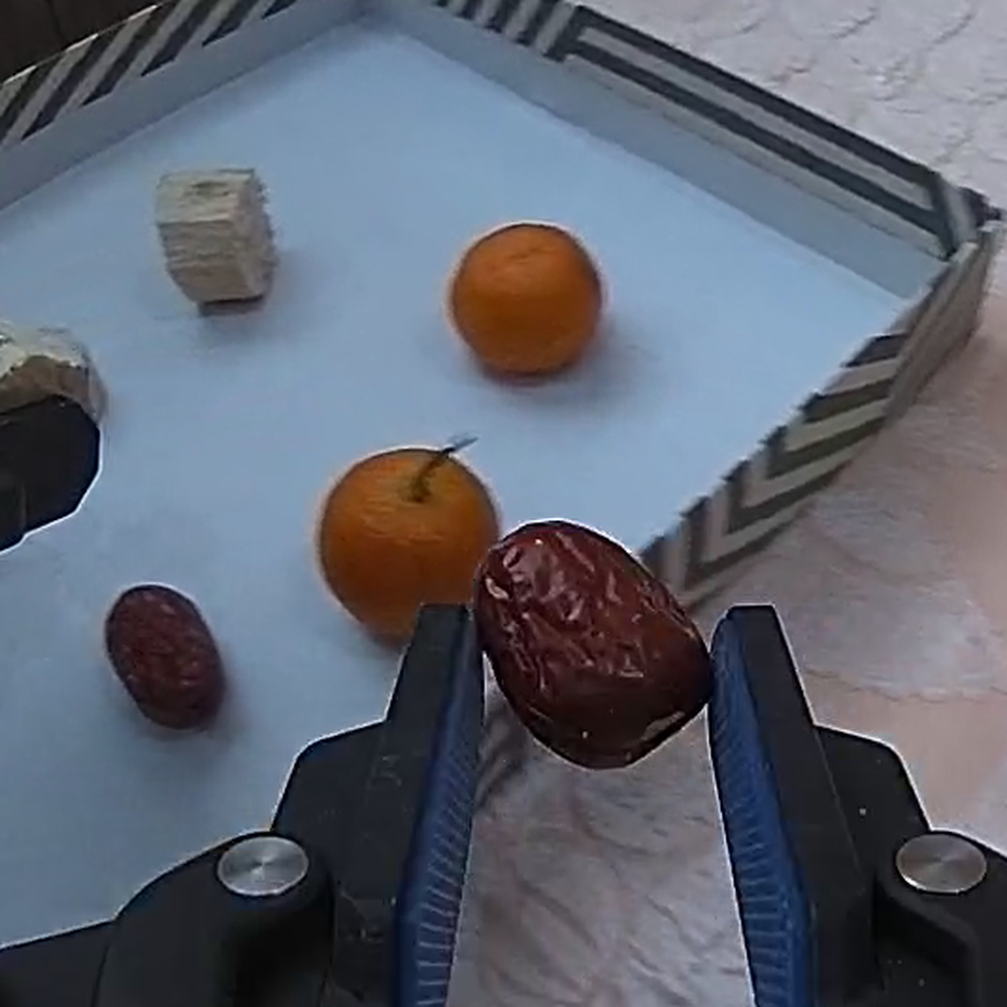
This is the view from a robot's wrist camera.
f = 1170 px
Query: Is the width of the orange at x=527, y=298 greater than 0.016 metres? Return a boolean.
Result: True
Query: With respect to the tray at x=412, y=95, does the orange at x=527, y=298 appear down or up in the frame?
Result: Down
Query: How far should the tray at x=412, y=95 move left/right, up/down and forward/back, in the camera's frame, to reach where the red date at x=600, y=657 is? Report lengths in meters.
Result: Right by 0.049 metres / down by 0.104 metres / back by 0.215 metres
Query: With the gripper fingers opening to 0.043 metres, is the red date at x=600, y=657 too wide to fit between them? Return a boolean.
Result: False
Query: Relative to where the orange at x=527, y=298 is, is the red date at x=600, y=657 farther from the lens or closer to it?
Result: Closer
